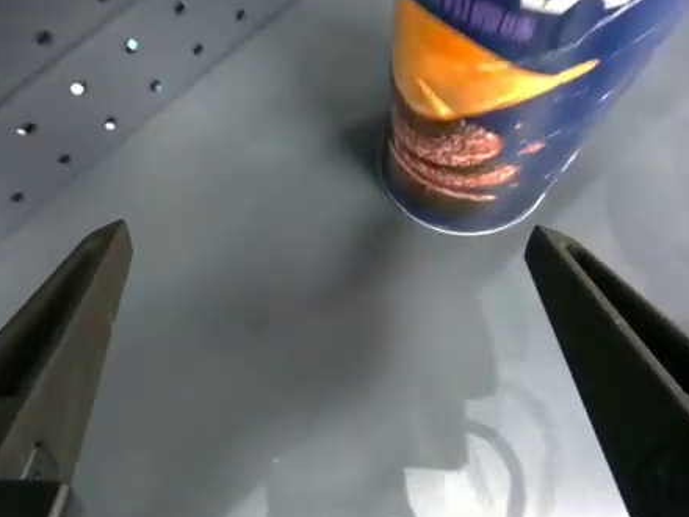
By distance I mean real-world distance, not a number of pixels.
What distance is there between the spot at <559, 368> and the spot at <129, 345>?
Answer:
162 mm
What is the direct line distance between the spot at <580, 166> and the spot at <202, 83>?
Answer:
166 mm
Roughly how far is the spot at <426, 397> from the spot at <550, 157> in the actual scene?
Answer:
90 mm
Compare the spot at <550, 157> with the spot at <580, 166>: which one is closer to the camera?
Answer:
the spot at <550, 157>
Determine whether the spot at <426, 397> is positioned at a distance of less than 300 mm from the camera. (Y/N)
Answer:
Y
Which is at less depth: the spot at <202, 83> or the spot at <389, 154>?
Answer:
the spot at <389, 154>
How far does the spot at <559, 368> lie from the point of view of this shot?
Answer:
187 mm
